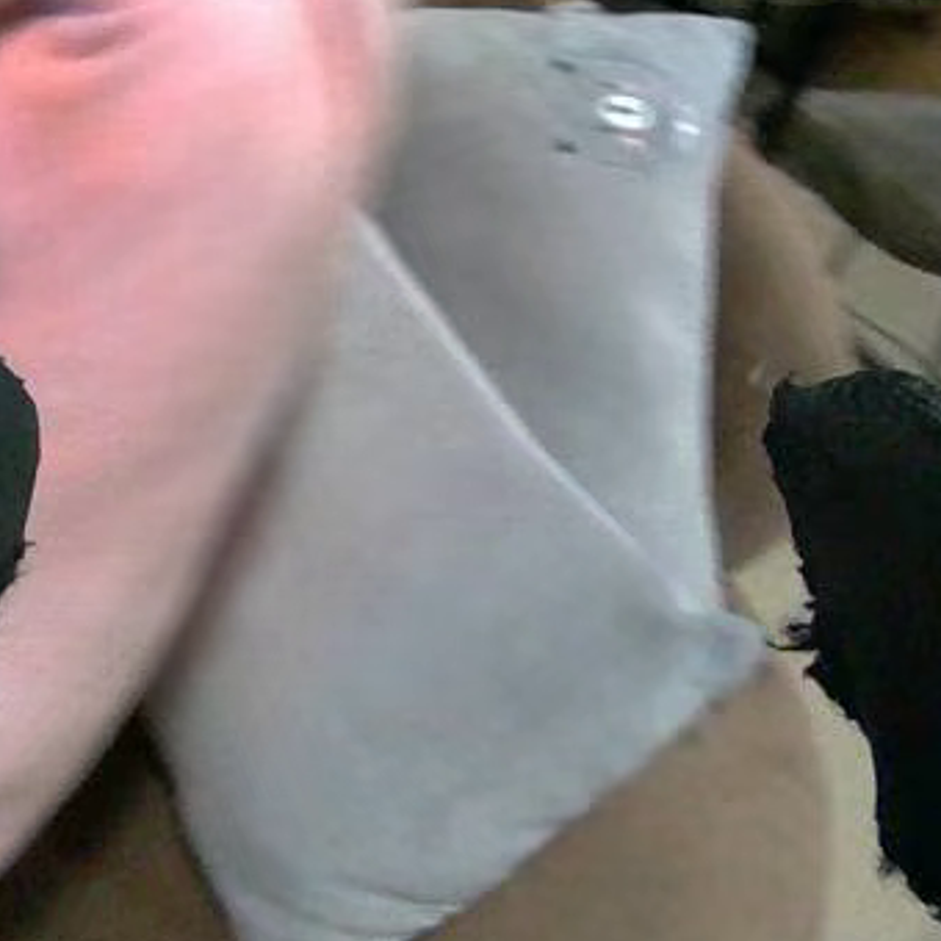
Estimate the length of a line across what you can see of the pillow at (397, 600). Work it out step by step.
Physical size ≈ 22.2 cm
Edge pixels: (179, 806), (550, 456)
Size in the image = sqrt((550 - 179)^2 + (806 - 456)^2) = 510 px
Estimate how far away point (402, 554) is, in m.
0.459
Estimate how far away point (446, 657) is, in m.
0.442
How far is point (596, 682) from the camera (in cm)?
42.4
